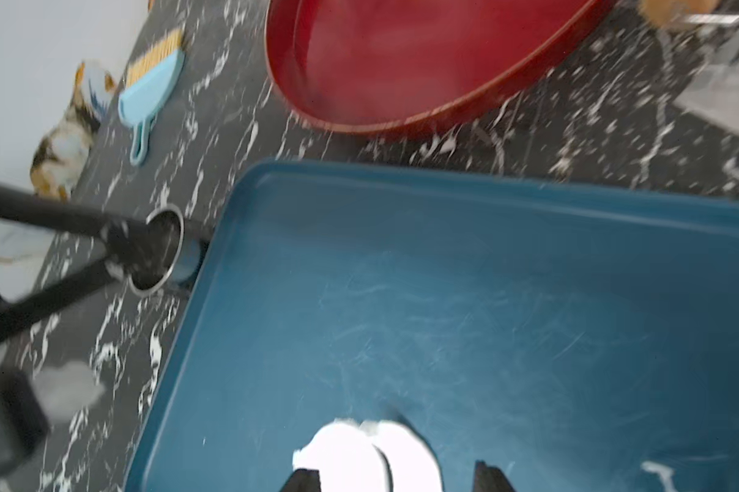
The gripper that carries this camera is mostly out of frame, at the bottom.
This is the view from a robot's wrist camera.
Moving forward 10 cm along where it's aimed, does the hand stay short of the scratched blue plastic tray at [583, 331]?
Answer: no
how far left or right do the fingers have to go to be in line with the ragged white dough scrap at [343, 456]
A rough figure will do. Tell me briefly.
Answer: About 3 cm to the left, I think.
In image terms, is the scratched blue plastic tray left of the end effector?
Answer: no
What's the distance to the ragged white dough scrap at [343, 456] from the camera position? A rough figure will do. Tell me briefly.
Answer: 21 cm.
